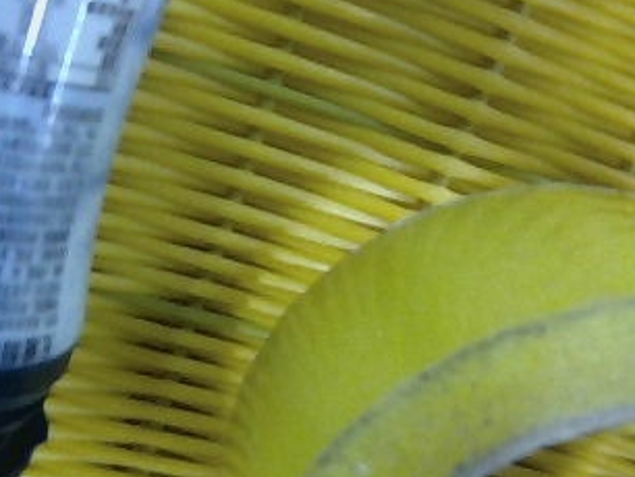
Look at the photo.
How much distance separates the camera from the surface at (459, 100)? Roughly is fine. 19 centimeters
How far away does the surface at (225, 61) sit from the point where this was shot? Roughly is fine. 18 centimeters
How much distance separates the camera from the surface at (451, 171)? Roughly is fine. 20 centimeters
